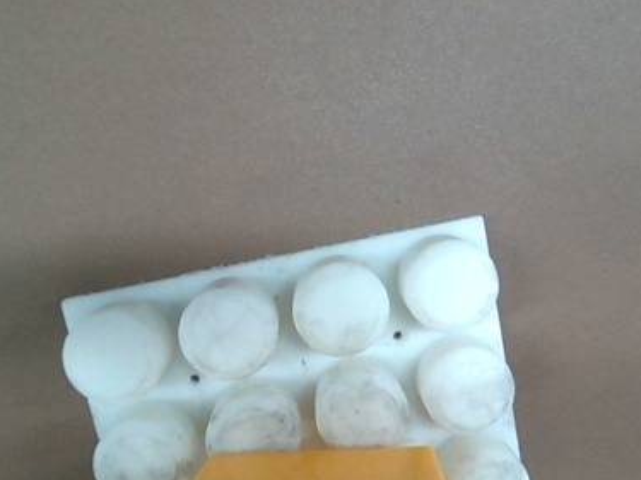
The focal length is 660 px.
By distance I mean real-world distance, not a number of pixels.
Please compute the straight-line distance between point (x=211, y=240) and point (x=467, y=50). A rough figure will do.
9cm.
How far into the scene is point (x=467, y=50), counting from the camera? A rough figure will do.
20cm.
Could you estimate how far point (x=344, y=310) is from the camera? A rough figure will do.
18cm.
Tell me the distance between point (x=344, y=310) and point (x=4, y=154). A rough figure will do.
11cm.
Give me the range from the camera to point (x=115, y=306). A rough figure will do.
19cm.
Estimate how far from the lens point (x=330, y=152) is. A rough figure will do.
20cm.
How far is point (x=211, y=240) from me, looking through this camera? A rough figure will do.
20cm.
Using depth, how far is point (x=170, y=409) from point (x=330, y=152)? A rough figure will do.
9cm.
